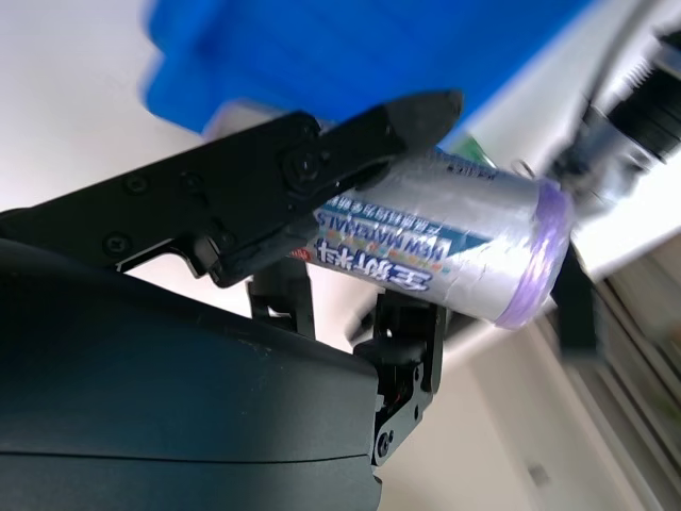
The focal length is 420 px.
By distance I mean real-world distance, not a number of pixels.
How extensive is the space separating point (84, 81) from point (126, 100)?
0.072ft

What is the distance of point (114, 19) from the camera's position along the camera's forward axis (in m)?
0.22

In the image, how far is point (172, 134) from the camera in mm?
272

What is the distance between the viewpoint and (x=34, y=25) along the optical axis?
209mm

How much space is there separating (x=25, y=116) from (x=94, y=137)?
0.04 metres

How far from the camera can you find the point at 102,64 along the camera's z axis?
0.753 ft

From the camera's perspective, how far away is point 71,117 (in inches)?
9.73

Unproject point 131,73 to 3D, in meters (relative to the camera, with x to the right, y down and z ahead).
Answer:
(-0.125, -0.105, 0.238)

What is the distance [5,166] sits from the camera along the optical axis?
0.26m

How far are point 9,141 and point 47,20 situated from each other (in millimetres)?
82

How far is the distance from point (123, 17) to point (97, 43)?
0.02 metres

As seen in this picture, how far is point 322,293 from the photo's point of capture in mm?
466

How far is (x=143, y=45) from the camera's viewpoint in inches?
8.98

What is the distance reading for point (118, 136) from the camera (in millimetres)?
264

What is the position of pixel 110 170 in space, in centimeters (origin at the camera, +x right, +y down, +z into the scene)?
(-16.2, -5.8, 28.0)

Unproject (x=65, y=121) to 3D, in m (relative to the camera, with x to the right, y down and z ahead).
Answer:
(-0.170, -0.081, 0.248)
